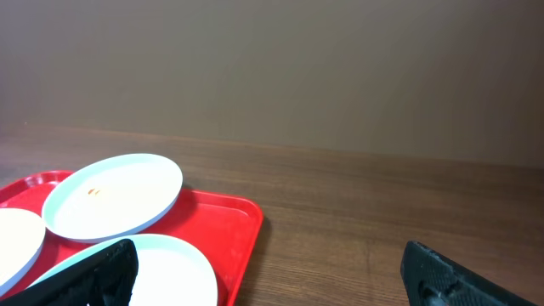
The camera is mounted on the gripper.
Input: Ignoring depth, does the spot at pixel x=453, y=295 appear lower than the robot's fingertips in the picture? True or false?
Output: true
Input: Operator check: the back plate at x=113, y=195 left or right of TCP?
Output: left
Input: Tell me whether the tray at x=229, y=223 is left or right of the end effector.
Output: left
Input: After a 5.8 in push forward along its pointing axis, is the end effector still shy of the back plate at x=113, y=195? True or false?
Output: true
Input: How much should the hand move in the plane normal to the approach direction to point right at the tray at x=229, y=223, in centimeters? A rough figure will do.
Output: left 6 cm, then down 18 cm
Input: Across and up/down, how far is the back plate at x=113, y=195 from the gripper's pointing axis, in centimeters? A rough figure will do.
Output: left 24 cm, then down 16 cm
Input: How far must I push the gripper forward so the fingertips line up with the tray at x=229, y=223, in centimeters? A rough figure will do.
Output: 23 cm
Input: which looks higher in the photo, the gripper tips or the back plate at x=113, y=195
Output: the back plate at x=113, y=195
